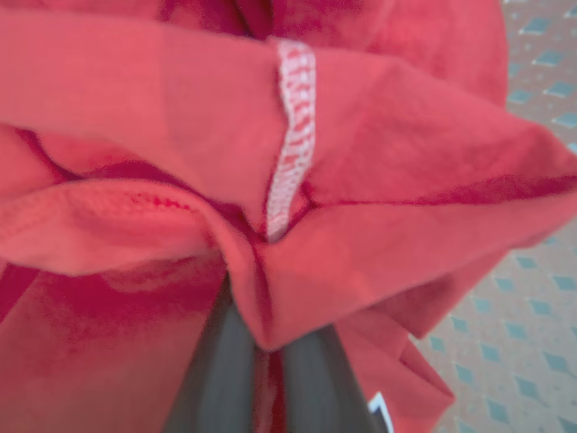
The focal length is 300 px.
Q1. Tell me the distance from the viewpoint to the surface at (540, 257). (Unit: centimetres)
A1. 20.7

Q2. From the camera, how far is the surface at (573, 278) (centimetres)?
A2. 20.9

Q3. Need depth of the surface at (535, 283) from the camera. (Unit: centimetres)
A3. 21.0

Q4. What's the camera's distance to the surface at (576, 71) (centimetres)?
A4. 17.3

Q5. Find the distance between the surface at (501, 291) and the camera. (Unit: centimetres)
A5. 21.2

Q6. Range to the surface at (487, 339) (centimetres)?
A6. 21.8

